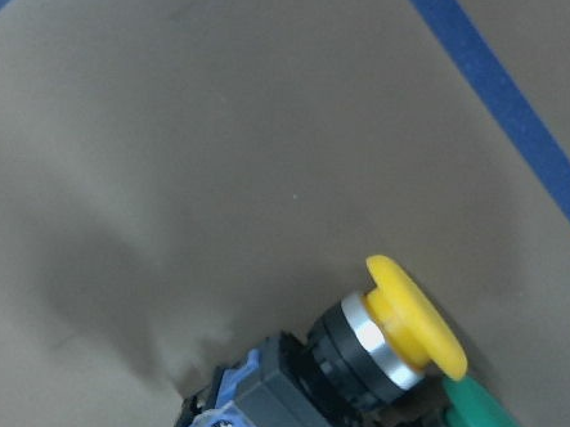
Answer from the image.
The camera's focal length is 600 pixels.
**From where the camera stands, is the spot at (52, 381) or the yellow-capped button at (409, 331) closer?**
the yellow-capped button at (409, 331)

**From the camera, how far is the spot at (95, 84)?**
~16.9 cm

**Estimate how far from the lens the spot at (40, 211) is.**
~17.5 cm

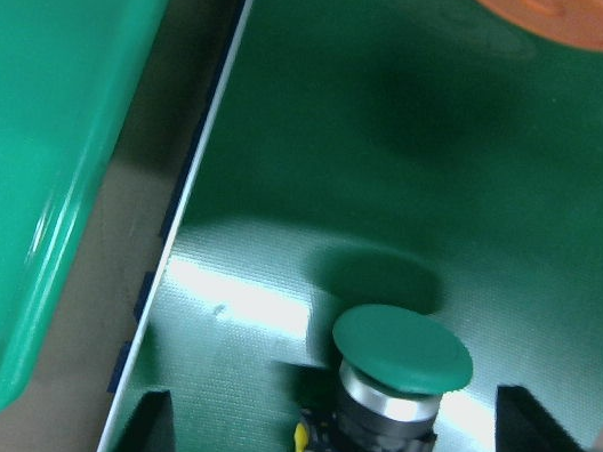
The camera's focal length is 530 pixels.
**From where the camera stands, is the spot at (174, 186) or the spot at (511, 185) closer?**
the spot at (511, 185)

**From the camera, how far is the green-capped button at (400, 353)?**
~14.3 cm

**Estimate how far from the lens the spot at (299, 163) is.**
~14.9 cm

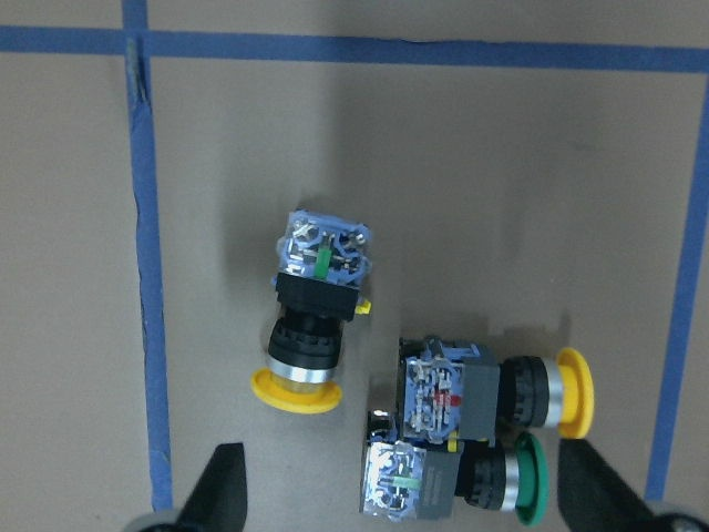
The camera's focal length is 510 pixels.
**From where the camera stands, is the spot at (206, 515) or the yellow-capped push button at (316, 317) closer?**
the spot at (206, 515)

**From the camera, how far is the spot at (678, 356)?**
~24.3 cm

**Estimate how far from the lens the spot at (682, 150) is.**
~22.3 cm

